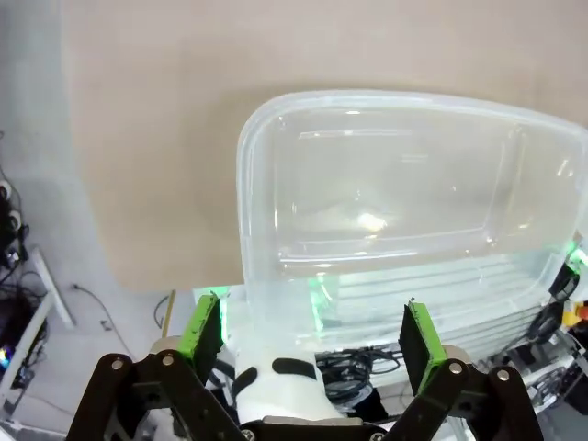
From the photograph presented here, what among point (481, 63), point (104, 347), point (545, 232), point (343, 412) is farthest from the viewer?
point (104, 347)

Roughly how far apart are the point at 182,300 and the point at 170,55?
1.165 meters

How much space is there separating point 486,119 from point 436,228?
0.440ft

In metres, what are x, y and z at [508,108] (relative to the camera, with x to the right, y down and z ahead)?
(0.221, -0.120, 0.280)

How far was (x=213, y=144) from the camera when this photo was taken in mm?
280

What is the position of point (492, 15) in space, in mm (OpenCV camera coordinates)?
(197, -208, 240)

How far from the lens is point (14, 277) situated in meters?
1.318

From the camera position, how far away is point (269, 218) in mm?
324

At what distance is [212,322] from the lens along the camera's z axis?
127mm

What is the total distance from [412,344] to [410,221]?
9.58 inches

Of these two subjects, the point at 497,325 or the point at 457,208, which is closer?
the point at 457,208

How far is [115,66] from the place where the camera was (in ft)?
0.763

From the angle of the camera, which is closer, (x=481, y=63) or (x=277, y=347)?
(x=481, y=63)

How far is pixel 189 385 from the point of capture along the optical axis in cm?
8.6

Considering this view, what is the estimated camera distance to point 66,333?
1548 mm

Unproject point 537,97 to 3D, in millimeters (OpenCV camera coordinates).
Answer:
(278, -146, 288)

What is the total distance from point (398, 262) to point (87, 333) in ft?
6.009

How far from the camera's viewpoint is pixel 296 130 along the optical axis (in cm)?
28.4

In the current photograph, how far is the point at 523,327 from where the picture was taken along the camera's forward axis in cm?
75.8

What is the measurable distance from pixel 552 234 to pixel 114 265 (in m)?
0.593

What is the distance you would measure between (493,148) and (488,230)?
109mm

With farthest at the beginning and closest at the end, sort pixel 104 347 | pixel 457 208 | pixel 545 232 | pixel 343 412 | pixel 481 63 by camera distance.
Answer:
1. pixel 104 347
2. pixel 343 412
3. pixel 545 232
4. pixel 457 208
5. pixel 481 63

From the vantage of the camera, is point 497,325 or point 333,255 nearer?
point 333,255
